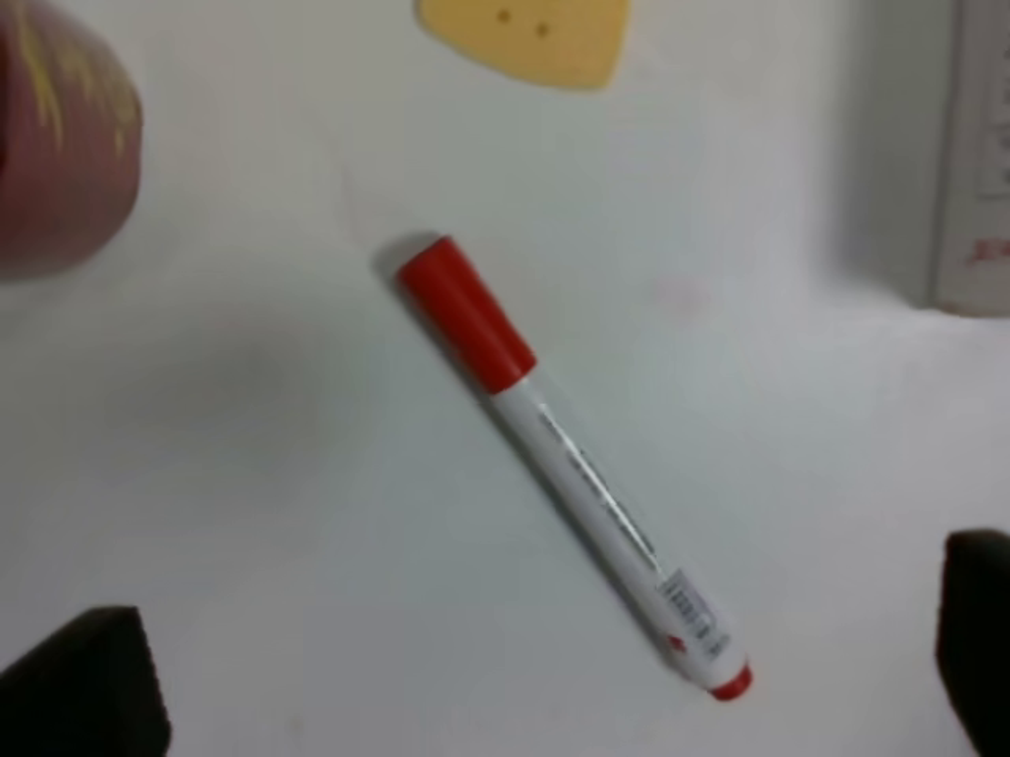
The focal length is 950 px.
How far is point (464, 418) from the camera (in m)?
0.259
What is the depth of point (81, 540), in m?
0.242
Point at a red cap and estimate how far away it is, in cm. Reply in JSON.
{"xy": [439, 276], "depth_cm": 23.9}
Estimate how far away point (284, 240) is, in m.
0.236
